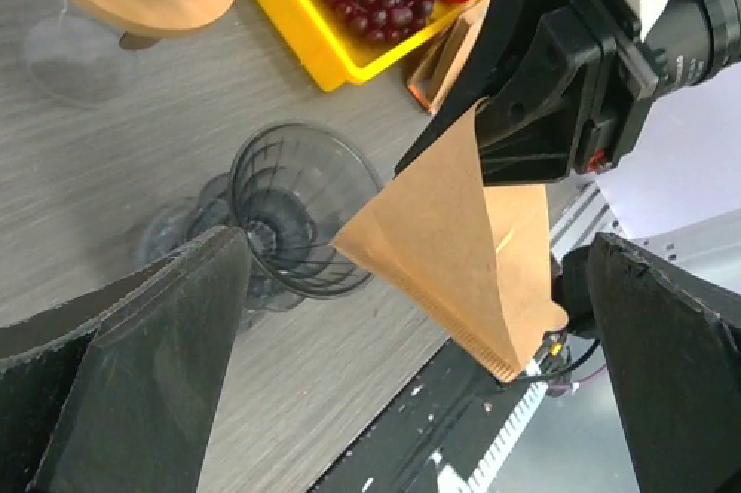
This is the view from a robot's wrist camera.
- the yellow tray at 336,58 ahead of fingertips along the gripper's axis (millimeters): 344
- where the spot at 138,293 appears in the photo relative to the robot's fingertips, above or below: below
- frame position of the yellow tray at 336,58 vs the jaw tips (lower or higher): higher
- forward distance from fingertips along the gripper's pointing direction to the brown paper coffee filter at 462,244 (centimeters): 4.2
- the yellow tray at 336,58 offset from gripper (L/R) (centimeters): left 8.0
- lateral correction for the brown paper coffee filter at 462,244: right
